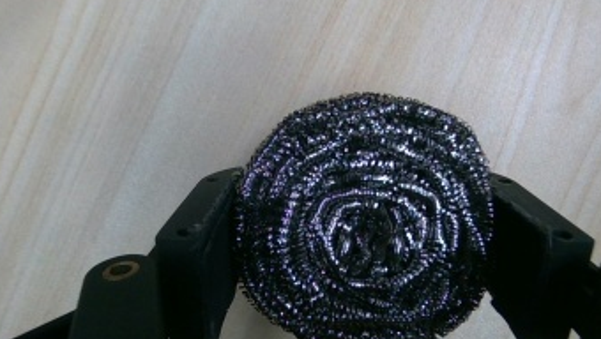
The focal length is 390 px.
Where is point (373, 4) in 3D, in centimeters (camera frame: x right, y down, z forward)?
(2.3, -5.2, 12.1)

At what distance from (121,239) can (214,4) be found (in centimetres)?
7.9

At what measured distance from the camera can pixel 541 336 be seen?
7.0 cm

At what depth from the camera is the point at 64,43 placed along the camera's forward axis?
0.403 feet

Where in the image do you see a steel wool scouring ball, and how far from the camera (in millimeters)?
[363, 239], 77 millimeters

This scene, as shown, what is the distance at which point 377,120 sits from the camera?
0.254 feet

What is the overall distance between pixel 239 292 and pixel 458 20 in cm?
10.9

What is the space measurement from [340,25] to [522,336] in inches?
3.82

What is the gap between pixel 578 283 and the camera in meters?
0.07

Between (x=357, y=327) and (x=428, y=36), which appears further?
(x=428, y=36)

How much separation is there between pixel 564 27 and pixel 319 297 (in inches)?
4.56

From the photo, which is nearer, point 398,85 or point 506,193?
point 506,193

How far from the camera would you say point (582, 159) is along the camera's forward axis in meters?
0.12

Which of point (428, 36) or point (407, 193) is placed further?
point (428, 36)

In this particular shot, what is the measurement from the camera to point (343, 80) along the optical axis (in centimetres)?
12.0

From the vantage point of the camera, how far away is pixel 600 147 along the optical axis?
11.6cm

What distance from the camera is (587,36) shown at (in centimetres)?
11.8

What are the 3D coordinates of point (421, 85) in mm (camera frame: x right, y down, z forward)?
(38, -26, 119)
